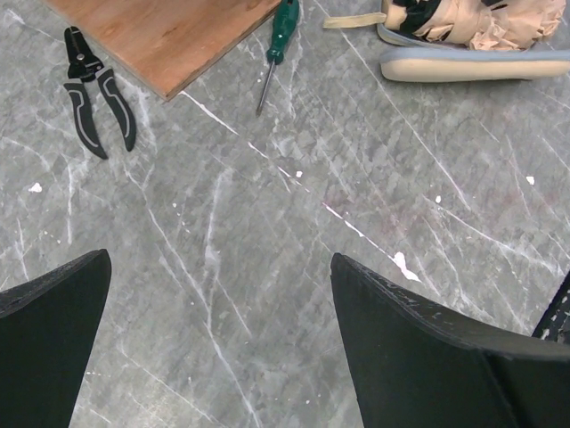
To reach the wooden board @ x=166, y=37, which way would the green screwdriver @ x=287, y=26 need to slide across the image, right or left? left
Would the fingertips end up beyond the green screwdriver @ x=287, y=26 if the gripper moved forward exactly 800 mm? yes
